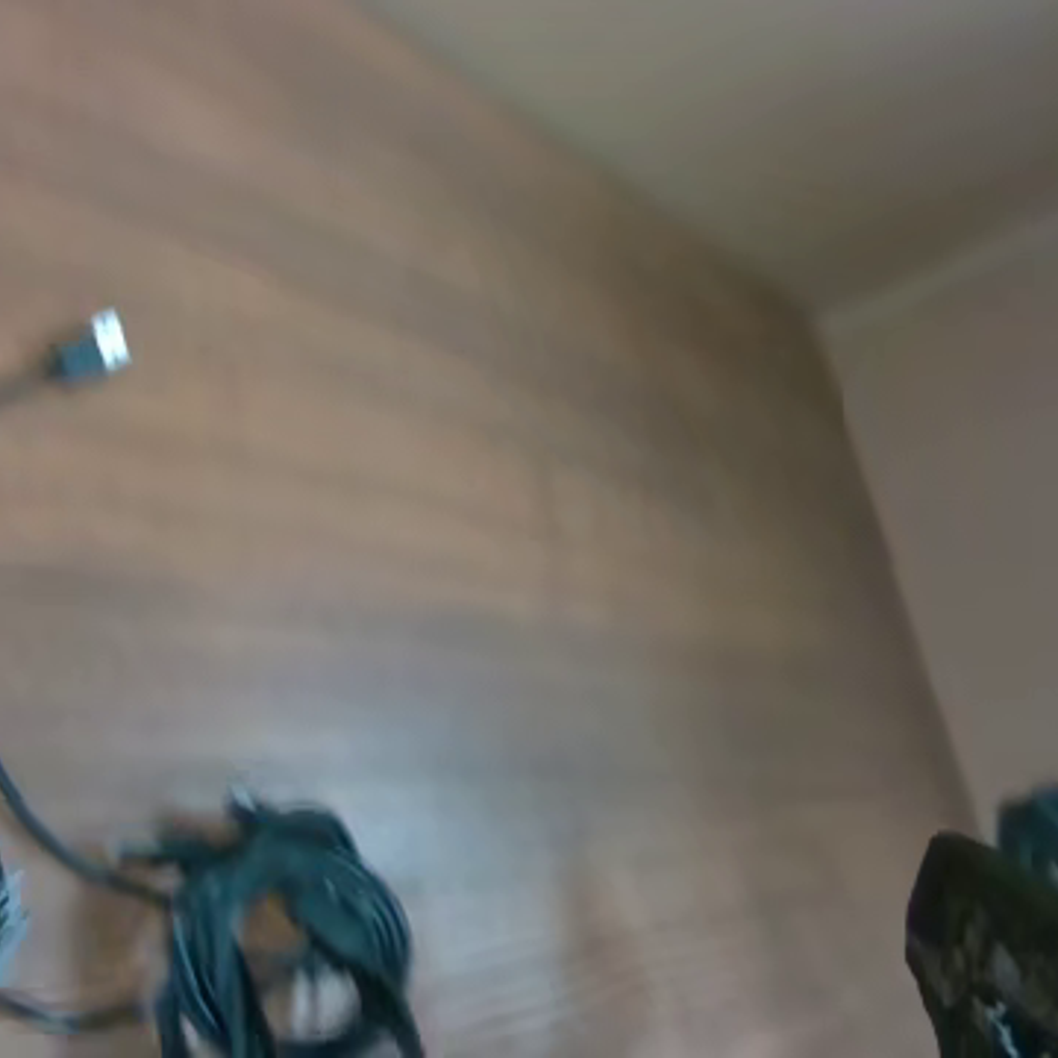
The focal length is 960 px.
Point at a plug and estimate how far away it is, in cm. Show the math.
Location: (92, 357)
Opposite edges: (50, 365), (121, 336)
Size in the image = √((121 - 50)² + (365 - 336)²) = 77 px
True size ≈ 2.7 cm
Distance from the camera = focal length × true size / size in the image = 960 × 2.7 / 77 = 33.7 cm
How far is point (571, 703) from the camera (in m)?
0.494
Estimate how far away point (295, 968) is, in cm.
32.7
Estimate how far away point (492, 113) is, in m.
0.655
